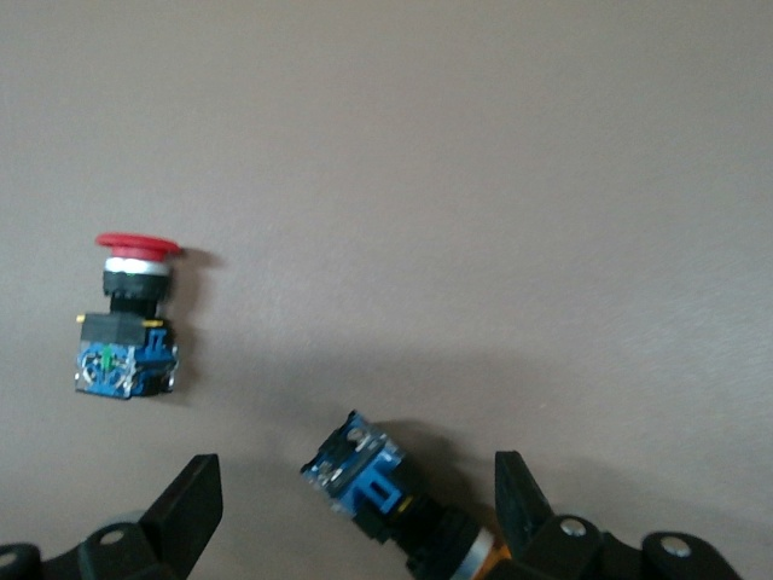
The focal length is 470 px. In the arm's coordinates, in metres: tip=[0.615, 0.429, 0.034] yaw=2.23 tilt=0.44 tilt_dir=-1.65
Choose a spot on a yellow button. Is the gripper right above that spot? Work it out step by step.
Yellow button: at (399, 508)
Spot straight below the gripper: (359, 461)
Offset right in the picture: about 0.013 m
Offset up in the picture: about -0.015 m
Picture right, in the arm's axes = (cos(yaw), sin(yaw)) = (cos(2.23), sin(2.23)) = (-0.612, 0.790)
Picture up, in the arm's axes = (-sin(yaw), cos(yaw)) = (-0.790, -0.612)
Move = offset right * picture right + offset up * picture up = 0.013 * (-0.612, 0.790) + (-0.015) * (-0.790, -0.612) = (0.004, 0.019) m
Target = tip + move = (0.615, 0.429) + (0.004, 0.019) = (0.619, 0.448) m
Distance to move = sqrt(0.004^2 + 0.019^2) = 0.019 m
Lined up (within 0.02 m)? 0.019 < 0.02, so yes
